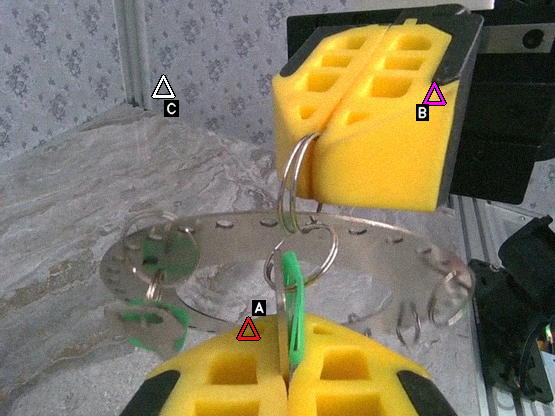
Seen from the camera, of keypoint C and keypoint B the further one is keypoint C.
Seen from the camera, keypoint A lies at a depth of 0.081 metres.
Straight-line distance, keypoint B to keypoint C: 0.806 metres.
